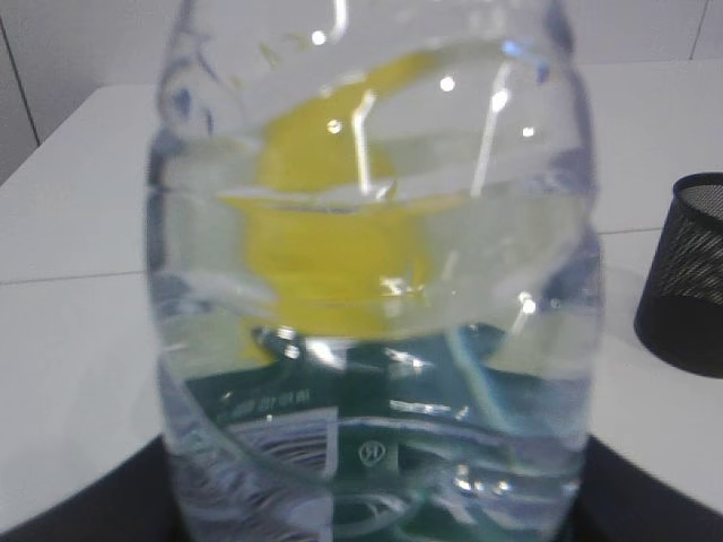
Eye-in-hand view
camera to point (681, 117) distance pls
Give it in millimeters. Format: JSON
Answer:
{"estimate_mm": 780}
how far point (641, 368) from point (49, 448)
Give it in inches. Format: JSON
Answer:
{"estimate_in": 14.2}
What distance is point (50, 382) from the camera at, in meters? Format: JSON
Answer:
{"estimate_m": 0.362}
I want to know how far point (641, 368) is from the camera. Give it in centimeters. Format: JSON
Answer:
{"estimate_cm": 36.0}
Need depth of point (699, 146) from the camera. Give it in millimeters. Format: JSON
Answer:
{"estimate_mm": 689}
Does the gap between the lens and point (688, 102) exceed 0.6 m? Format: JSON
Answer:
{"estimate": true}
